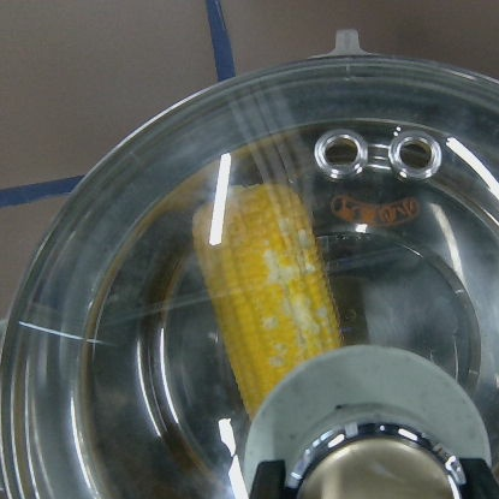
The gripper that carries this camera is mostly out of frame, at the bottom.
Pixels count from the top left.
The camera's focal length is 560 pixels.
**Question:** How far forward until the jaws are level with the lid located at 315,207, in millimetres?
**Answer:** 75 millimetres

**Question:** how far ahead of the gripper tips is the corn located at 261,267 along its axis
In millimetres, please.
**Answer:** 72 millimetres

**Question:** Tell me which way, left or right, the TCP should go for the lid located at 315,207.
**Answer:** left

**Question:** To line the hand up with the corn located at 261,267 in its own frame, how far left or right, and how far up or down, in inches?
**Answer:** left 1.6 inches and up 2.3 inches

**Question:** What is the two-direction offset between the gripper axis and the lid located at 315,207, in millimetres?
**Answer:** left 18 millimetres and up 83 millimetres

